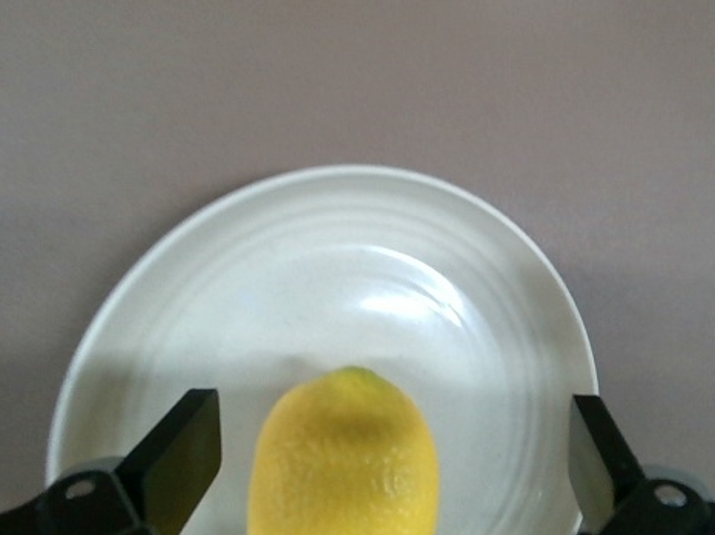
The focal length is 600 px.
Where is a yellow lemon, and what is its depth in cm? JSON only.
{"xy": [344, 468], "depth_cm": 17.0}
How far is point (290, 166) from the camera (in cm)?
23.4
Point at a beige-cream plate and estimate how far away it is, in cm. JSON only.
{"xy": [398, 255], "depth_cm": 23.7}
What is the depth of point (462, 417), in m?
0.24
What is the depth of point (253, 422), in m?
0.21
